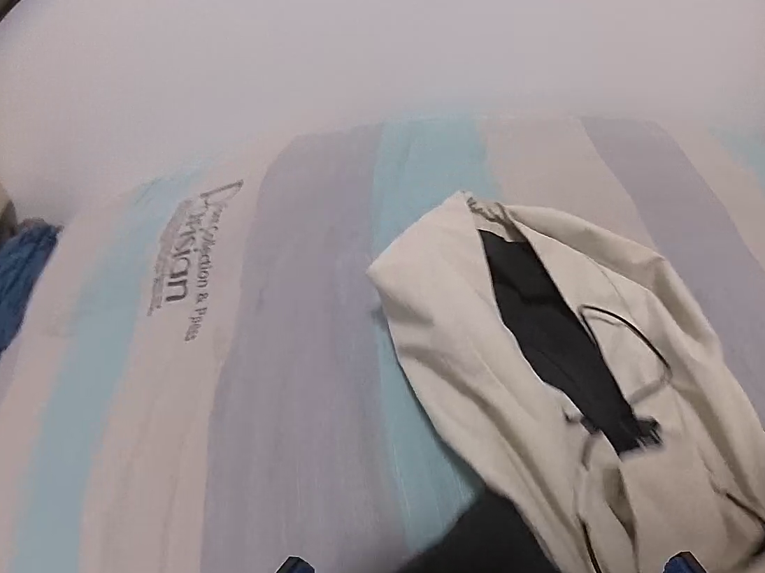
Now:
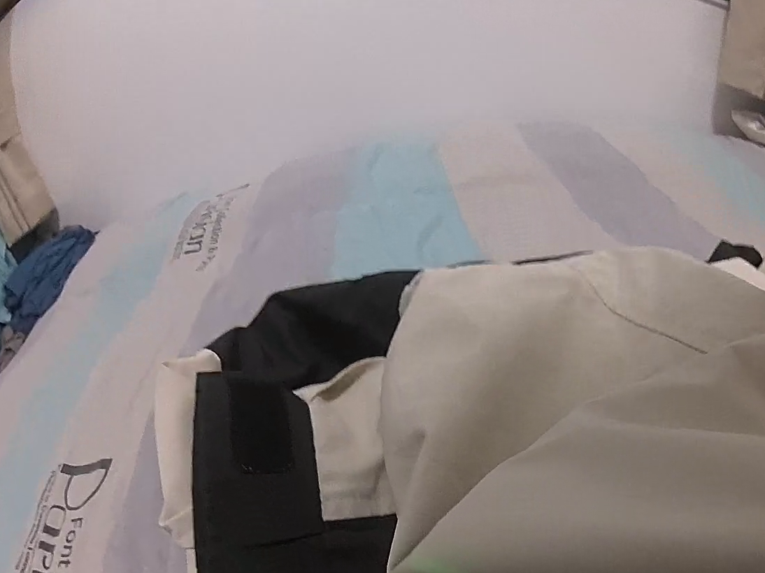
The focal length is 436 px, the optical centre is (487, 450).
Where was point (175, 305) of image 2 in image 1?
[177, 431]
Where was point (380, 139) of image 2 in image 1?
[408, 114]
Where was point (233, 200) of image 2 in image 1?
[222, 209]
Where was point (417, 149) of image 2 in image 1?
[461, 146]
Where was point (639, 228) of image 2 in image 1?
[740, 357]
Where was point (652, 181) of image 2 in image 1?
[744, 250]
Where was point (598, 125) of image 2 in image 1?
[672, 128]
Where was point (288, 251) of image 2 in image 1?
[315, 353]
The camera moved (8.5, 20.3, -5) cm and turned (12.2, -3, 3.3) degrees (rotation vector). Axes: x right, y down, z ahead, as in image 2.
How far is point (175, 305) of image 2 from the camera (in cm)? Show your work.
In image 1: (177, 431)
Lens distortion: too large to triangulate
Depth ≈ 33.4 cm
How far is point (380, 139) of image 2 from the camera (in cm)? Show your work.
In image 1: (408, 114)
Lens distortion: too large to triangulate
Depth ≈ 62.8 cm
